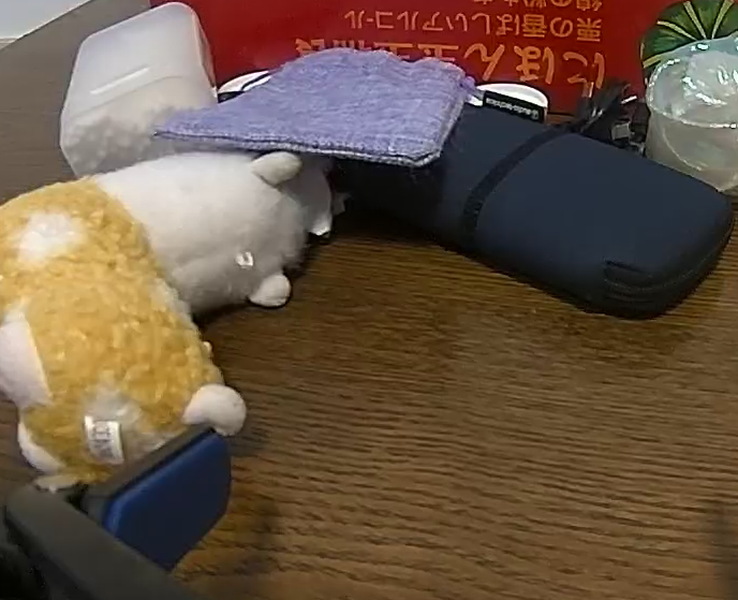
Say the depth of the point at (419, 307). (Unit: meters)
Roughly 0.264 m from the viewpoint.

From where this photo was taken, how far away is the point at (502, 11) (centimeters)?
Somewhere near 34.6 cm.

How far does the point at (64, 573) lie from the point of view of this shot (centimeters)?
It's about 7.5 cm away.

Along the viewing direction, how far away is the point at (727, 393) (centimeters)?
It's roughly 21.5 cm from the lens.

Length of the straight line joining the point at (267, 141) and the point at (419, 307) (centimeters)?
Looks like 7.4 cm.

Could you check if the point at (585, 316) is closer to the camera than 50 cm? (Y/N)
Y

